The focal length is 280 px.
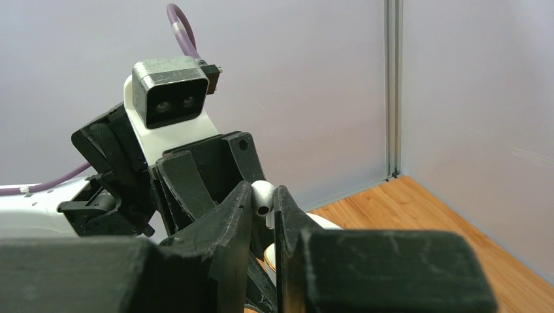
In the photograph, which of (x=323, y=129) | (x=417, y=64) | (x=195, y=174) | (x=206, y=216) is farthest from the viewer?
(x=323, y=129)

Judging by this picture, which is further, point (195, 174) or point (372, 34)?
point (372, 34)

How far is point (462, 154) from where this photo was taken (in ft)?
2.027

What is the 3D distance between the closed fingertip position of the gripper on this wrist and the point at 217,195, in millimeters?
66

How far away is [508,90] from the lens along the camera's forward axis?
0.475m

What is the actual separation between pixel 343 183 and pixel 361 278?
0.885 metres

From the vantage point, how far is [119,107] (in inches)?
9.08

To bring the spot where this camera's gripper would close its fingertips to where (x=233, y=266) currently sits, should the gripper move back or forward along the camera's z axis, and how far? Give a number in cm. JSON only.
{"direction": "back", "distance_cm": 5.5}

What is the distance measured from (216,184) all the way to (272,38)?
0.512 metres

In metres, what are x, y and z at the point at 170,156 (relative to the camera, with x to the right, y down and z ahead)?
(-0.065, 0.001, 0.176)

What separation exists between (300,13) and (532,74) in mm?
435

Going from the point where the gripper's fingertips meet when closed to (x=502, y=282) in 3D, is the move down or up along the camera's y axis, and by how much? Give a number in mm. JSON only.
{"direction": "down", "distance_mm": 227}

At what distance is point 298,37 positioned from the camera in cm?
64.4

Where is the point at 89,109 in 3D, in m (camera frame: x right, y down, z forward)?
(-0.394, -0.097, 0.592)

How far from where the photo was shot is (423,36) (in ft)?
2.040

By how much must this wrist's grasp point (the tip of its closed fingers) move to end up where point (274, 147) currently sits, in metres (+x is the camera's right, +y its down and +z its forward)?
(0.007, -0.037, 0.611)

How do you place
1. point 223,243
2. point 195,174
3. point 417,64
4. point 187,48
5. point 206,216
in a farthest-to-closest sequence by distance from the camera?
point 417,64 → point 187,48 → point 195,174 → point 206,216 → point 223,243

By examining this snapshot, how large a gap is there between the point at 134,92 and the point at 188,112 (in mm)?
36

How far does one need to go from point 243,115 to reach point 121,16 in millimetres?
319

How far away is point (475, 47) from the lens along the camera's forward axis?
0.510 metres

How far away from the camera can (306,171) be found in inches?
32.52

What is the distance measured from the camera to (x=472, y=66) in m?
0.527

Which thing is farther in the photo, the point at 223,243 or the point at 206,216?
the point at 206,216

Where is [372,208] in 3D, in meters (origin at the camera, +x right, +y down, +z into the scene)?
(0.267, 0.148, 0.764)

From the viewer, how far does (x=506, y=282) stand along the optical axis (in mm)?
529

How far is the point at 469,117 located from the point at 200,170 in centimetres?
59.2

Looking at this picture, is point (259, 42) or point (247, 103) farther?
point (247, 103)
